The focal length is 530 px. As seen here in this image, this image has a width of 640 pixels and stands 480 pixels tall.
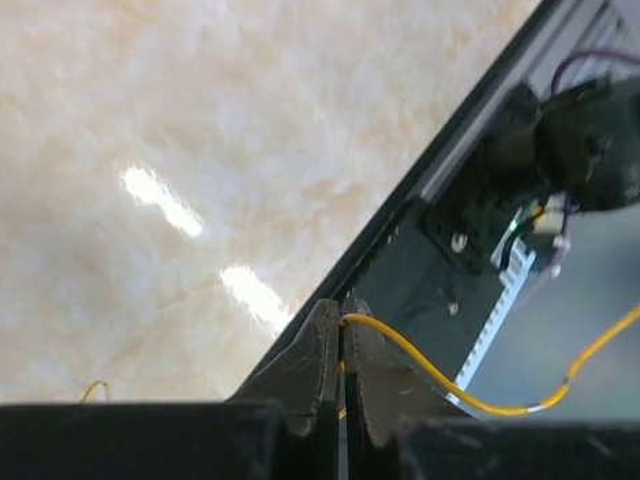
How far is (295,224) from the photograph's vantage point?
0.360 meters

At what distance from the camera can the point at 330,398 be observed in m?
0.081

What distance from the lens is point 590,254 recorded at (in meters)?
0.514

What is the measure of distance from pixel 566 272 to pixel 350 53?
0.938 ft

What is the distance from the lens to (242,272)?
0.337 m

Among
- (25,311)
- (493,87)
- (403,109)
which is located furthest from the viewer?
(493,87)

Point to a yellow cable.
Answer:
(489, 407)

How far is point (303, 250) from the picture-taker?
361 millimetres

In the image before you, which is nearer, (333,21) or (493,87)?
(333,21)

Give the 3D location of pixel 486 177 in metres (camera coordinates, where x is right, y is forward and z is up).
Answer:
(0.138, 0.435, 0.051)

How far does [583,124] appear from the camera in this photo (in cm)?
33.6

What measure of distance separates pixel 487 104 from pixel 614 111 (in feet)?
0.502

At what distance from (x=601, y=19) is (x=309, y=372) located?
2.128ft

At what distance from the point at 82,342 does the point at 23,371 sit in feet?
0.098

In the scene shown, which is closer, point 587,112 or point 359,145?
point 587,112

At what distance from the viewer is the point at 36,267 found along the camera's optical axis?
280mm

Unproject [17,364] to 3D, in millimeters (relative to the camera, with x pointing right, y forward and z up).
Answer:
(-152, 270, -63)

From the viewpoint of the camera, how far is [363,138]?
1.308 ft
